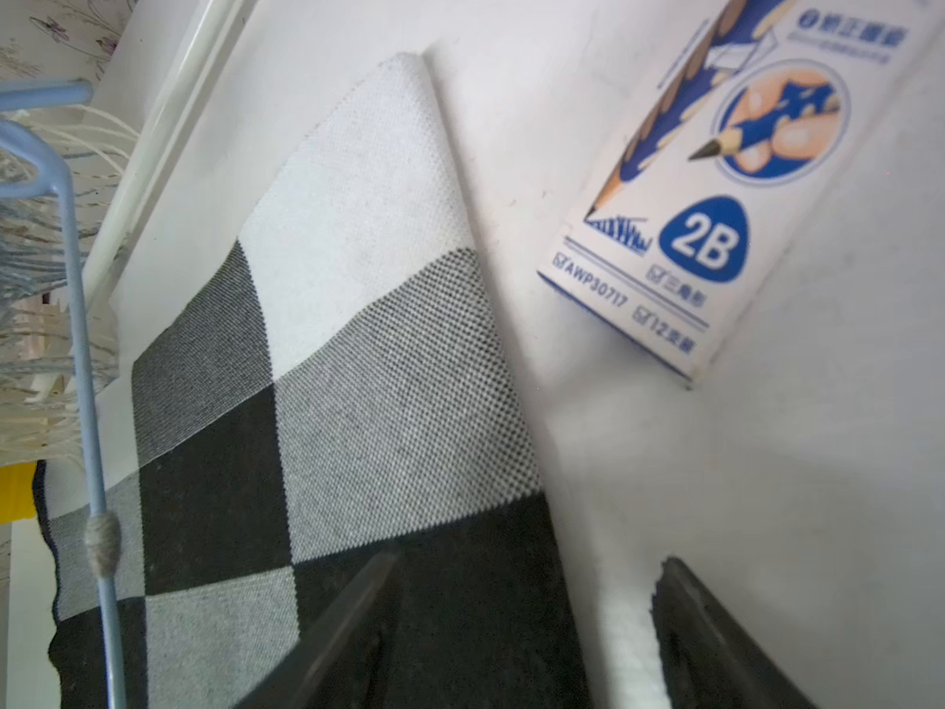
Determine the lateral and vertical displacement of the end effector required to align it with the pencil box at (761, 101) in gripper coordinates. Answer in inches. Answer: 2.0 in to the right / 3.7 in up
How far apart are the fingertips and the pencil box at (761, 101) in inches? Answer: 4.4 in
